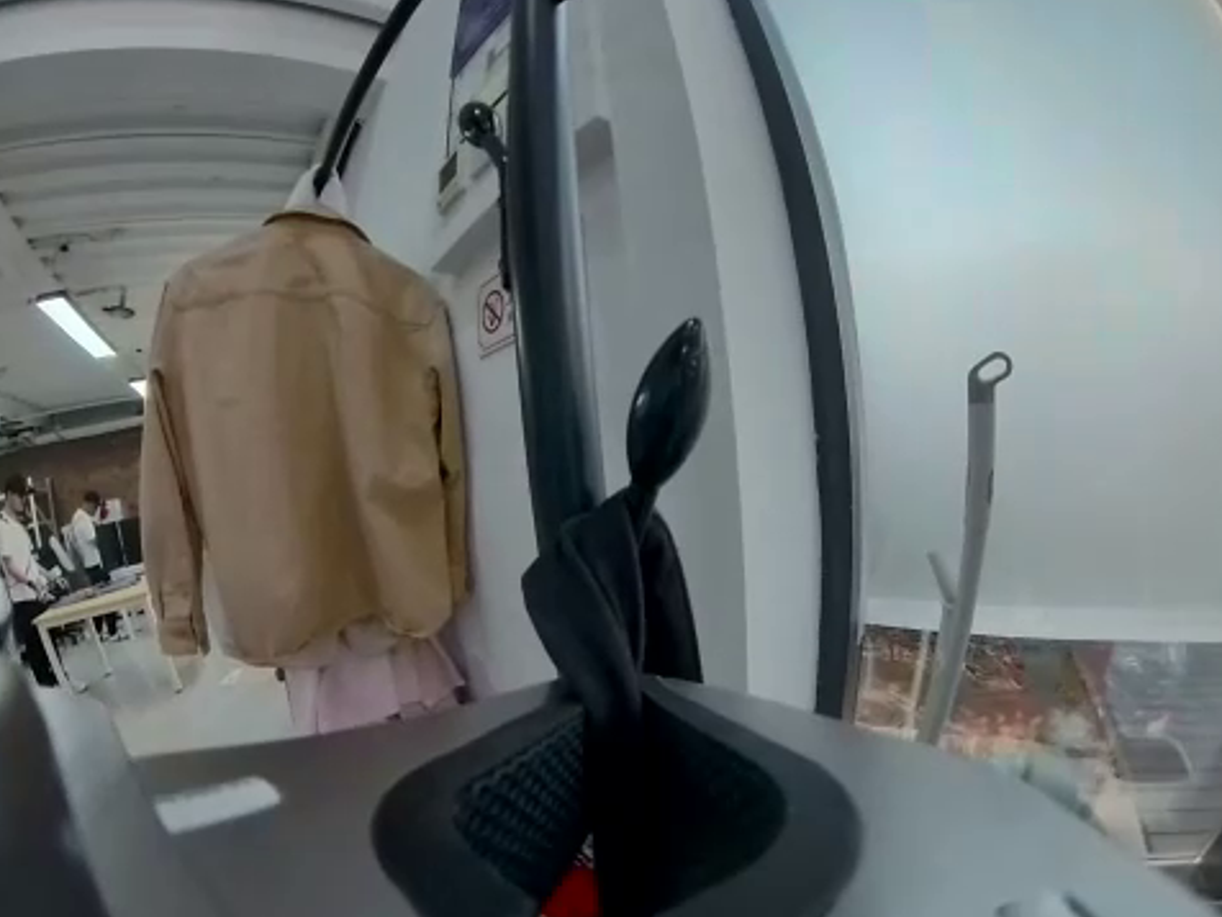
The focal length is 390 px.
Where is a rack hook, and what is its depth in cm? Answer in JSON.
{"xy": [668, 412], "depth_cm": 10.8}
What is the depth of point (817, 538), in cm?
51.3
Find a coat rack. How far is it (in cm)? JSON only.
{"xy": [545, 227], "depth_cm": 11.8}
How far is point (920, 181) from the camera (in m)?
0.413
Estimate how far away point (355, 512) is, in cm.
54.4
